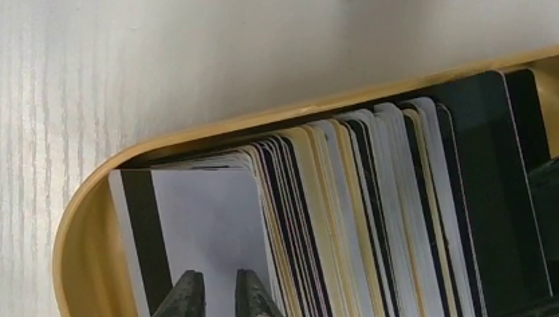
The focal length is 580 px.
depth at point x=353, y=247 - 167 mm.
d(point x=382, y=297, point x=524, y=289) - 45 mm.
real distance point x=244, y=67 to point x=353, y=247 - 73 mm.
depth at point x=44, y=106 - 188 mm.
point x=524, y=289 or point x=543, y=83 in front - Point x=524, y=289.
